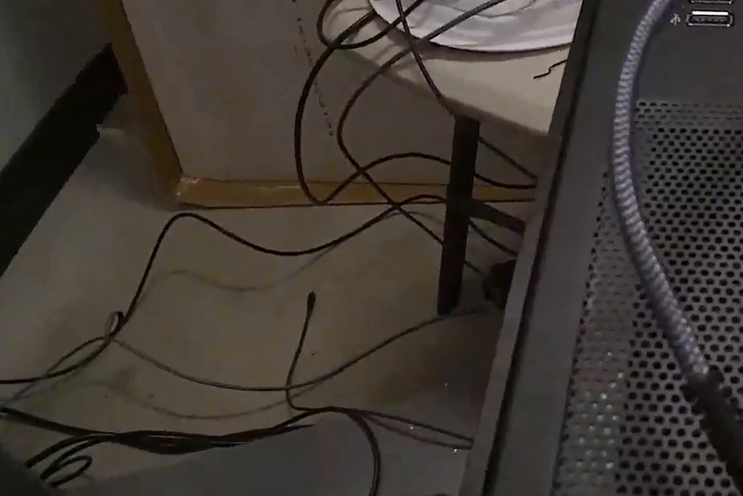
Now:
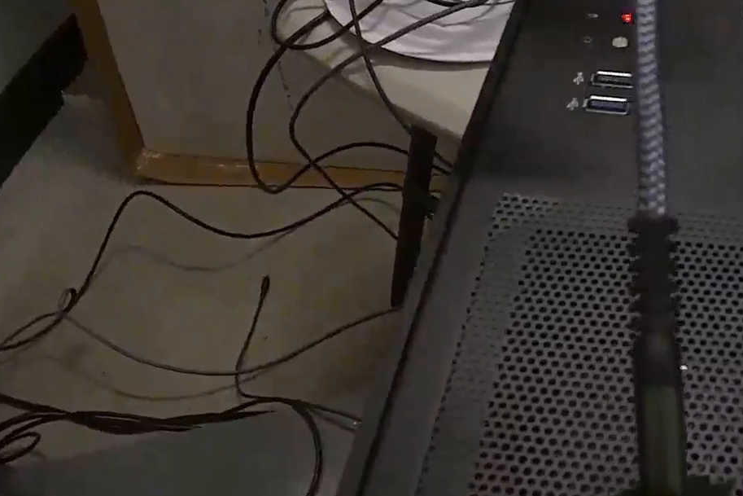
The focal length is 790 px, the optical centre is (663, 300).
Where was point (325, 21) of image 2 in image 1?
[371, 20]
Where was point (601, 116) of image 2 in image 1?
[706, 28]
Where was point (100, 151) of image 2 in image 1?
[139, 180]
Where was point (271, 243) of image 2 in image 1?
[317, 259]
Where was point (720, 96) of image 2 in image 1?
out of view
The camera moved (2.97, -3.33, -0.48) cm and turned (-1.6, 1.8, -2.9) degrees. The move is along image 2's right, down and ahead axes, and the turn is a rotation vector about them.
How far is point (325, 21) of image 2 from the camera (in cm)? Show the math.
In image 1: (371, 20)
Lens distortion: too large to triangulate
Estimated depth ≈ 64.2 cm
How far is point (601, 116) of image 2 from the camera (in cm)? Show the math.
In image 1: (706, 28)
Lens distortion: small
Without the rotation = (706, 28) rotated by (1.6, -1.8, 2.9) degrees = (696, 5)
Shift in y = 5 - 116 = -111 px
Pixels from centre = 5 - 300 = -295 px
Depth = (focal length · move down - pixels from centre · move ahead) / shift = (790 · (-3.33) - (-295) · (-0.48)) / (-111) = (-2630.7 - 141.6) / (-111) = -2772.3 / (-111) = 25.0 cm
